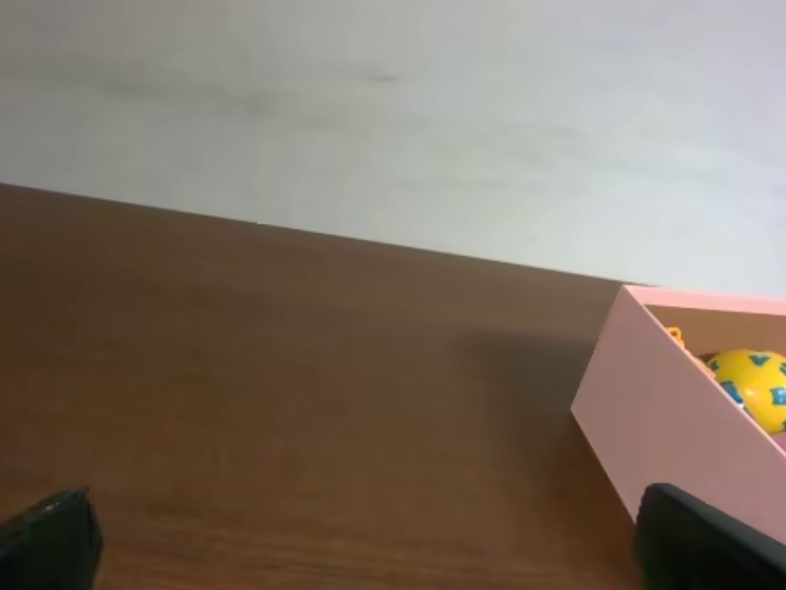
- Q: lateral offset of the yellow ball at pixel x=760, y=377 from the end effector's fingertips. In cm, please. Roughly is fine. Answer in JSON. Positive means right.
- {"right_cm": 24}
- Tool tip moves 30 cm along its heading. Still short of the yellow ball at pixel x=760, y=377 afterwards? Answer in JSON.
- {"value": false}
